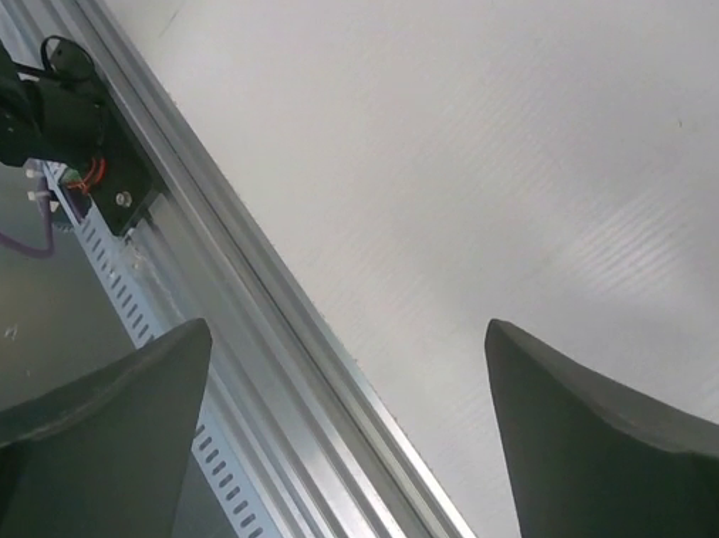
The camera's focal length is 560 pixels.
depth reading for pixel (54, 122) (centimeters) = 43.2
pixel (506, 186) camera distance (centimeters) = 31.2
measured depth of pixel (482, 263) (centimeters) = 31.9
camera range to pixel (273, 216) (centimeters) = 39.5
distance from camera to pixel (405, 446) (centimeters) = 34.2
3D distance between pixel (405, 446) and pixel (482, 263) (centimeters) = 12.3
